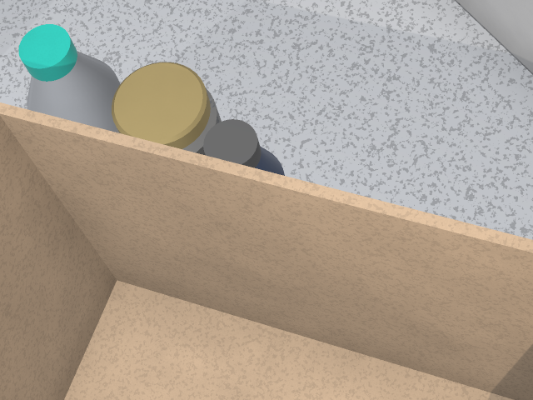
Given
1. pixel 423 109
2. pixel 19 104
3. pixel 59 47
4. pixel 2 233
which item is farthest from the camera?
pixel 19 104

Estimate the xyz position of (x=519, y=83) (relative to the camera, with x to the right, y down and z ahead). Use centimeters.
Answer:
(17.7, -8.1, 73.1)

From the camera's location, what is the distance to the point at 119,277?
27.36 inches

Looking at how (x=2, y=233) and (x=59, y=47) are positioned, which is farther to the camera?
(x=59, y=47)

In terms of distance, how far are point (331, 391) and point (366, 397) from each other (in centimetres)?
2.2

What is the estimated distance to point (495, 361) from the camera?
0.581m

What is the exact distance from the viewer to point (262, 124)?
2.447 feet

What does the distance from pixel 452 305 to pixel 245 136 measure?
0.471 feet

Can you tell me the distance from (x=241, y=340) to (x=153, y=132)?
0.526ft

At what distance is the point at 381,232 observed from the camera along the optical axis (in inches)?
18.78

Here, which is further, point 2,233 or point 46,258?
point 46,258

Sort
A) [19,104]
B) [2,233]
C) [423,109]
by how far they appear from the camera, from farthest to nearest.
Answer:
[19,104] → [423,109] → [2,233]

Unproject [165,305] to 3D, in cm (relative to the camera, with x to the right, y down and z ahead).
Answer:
(-6.7, 7.0, 69.1)

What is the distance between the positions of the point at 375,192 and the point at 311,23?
0.150 metres

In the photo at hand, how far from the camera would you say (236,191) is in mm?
494

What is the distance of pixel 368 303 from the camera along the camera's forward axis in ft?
1.868

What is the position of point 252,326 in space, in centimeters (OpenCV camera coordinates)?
(-0.9, 8.1, 67.6)

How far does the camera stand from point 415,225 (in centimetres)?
45.7

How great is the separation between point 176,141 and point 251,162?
4.8cm

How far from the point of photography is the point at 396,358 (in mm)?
640

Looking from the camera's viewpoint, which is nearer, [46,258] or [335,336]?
[46,258]

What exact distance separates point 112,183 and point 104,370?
180mm

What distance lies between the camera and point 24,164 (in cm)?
54.9
